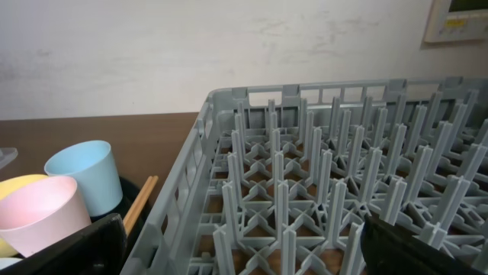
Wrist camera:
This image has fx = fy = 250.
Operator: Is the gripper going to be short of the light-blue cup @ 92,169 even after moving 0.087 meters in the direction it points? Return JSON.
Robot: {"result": true}
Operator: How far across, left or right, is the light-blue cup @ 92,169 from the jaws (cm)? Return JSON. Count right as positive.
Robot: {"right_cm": -18.4}
